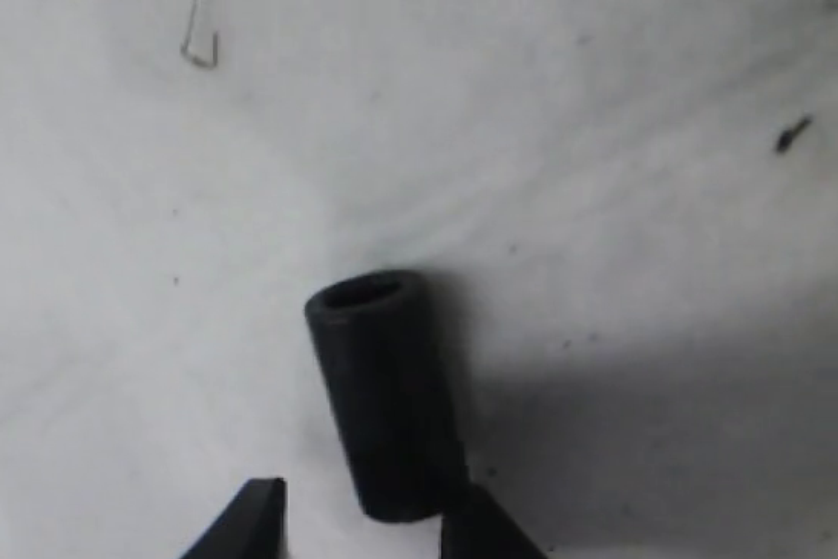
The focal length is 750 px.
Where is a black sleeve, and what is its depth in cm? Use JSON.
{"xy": [382, 391], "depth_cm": 10.6}
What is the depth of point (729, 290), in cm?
9.1
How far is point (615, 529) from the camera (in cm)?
11.3
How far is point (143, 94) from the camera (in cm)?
12.2
